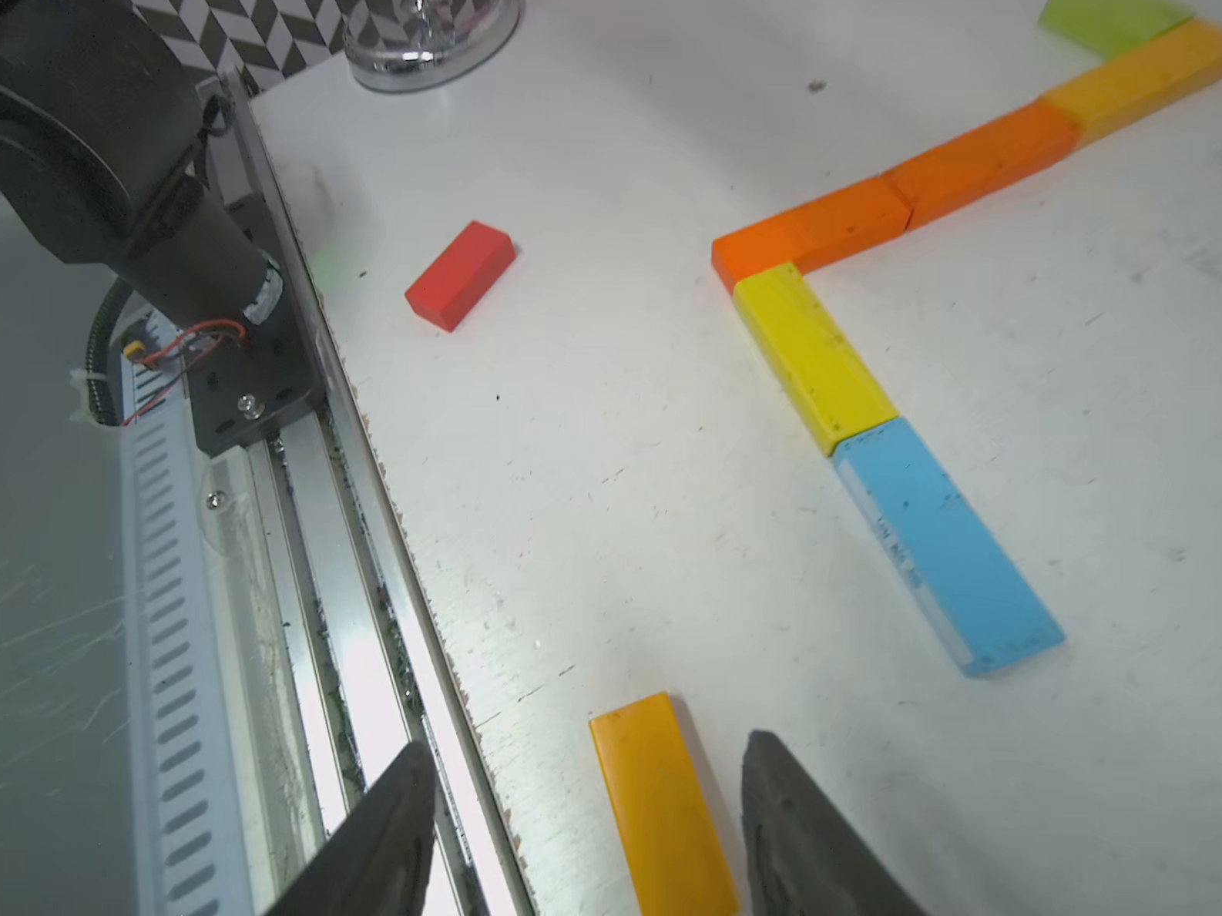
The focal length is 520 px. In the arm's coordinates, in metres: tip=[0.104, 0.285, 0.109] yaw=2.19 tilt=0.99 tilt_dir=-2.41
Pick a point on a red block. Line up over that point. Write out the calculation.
Red block: pixel (446, 291)
Spot straight below the gripper: (611, 778)
Offset right in the image: about -0.076 m
Offset up in the image: about 0.215 m
Image right, in the arm's axes = (cos(yaw), sin(yaw)) = (cos(2.19), sin(2.19)) = (-0.580, 0.814)
Image up, in the arm's axes = (-sin(yaw), cos(yaw)) = (-0.814, -0.580)
Move = offset right * image right + offset up * image up = -0.076 * (-0.580, 0.814) + 0.215 * (-0.814, -0.580) = (-0.131, -0.187) m
Goal = tip + move = (0.104, 0.285) + (-0.131, -0.187) = (-0.027, 0.098) m
Distance to move = sqrt((-0.131)^2 + (-0.187)^2) = 0.228 m
Already lined up (within 0.02 m)? 0.228 >= 0.02, so no
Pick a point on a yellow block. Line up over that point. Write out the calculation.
Yellow block: pixel (837, 394)
Spot straight below the gripper: (611, 778)
Offset right in the image: about 0.099 m
Offset up in the image: about 0.129 m
Image right, in the arm's axes = (cos(yaw), sin(yaw)) = (cos(2.19), sin(2.19)) = (-0.580, 0.814)
Image up, in the arm's axes = (-sin(yaw), cos(yaw)) = (-0.814, -0.580)
Move = offset right * image right + offset up * image up = 0.099 * (-0.580, 0.814) + 0.129 * (-0.814, -0.580) = (-0.162, 0.006) m
Goal = tip + move = (0.104, 0.285) + (-0.162, 0.006) = (-0.058, 0.291) m
Distance to move = sqrt((-0.162)^2 + 0.006^2) = 0.162 m
Already lined up (within 0.02 m)? 0.162 >= 0.02, so no
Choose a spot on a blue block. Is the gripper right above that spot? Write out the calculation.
Blue block: pixel (985, 612)
Spot straight below the gripper: (611, 778)
Offset right in the image: about 0.122 m
Offset up in the image: about 0.044 m
Image right, in the arm's axes = (cos(yaw), sin(yaw)) = (cos(2.19), sin(2.19)) = (-0.580, 0.814)
Image up, in the arm's axes = (-sin(yaw), cos(yaw)) = (-0.814, -0.580)
Move = offset right * image right + offset up * image up = 0.122 * (-0.580, 0.814) + 0.044 * (-0.814, -0.580) = (-0.107, 0.074) m
Goal = tip + move = (0.104, 0.285) + (-0.107, 0.074) = (-0.003, 0.359) m
Distance to move = sqrt((-0.107)^2 + 0.074^2) = 0.130 m
Lined up (within 0.02 m)? 0.130 >= 0.02, so no
